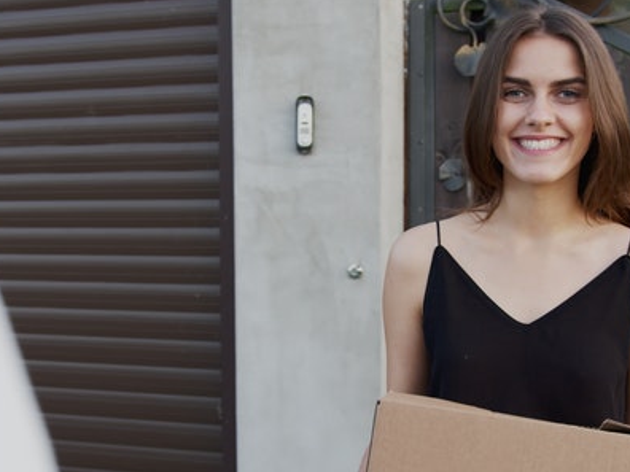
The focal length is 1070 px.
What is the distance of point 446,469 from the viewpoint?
1465mm

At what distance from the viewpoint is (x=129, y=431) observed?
406 centimetres

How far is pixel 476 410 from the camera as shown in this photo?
149cm

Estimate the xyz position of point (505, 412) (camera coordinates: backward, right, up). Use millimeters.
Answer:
(-1795, 322, -299)

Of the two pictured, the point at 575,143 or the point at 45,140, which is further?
the point at 45,140

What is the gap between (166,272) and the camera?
3933mm

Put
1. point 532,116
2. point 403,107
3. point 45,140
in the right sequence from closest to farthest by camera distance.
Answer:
point 532,116 → point 403,107 → point 45,140

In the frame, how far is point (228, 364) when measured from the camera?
3679 millimetres

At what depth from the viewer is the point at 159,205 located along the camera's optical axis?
3914 millimetres

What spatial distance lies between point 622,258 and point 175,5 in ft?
7.89

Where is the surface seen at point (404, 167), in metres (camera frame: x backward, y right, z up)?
(-3.45, 0.29, 0.22)

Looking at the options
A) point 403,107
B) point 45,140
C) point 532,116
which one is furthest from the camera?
point 45,140

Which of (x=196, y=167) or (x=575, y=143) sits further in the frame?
(x=196, y=167)

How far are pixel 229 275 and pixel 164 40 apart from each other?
34.9 inches

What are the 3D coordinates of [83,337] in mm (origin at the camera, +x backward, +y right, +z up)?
(-4118, -882, -389)

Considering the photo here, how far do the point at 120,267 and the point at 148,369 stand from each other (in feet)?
1.29

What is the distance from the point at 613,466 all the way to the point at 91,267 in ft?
9.70

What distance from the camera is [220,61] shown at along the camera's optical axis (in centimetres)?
363

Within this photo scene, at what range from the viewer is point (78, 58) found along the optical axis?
4021 mm

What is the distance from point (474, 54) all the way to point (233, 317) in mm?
1196

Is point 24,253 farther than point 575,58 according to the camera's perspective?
Yes

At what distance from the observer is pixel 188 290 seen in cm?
390

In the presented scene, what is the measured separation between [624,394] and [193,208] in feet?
7.46
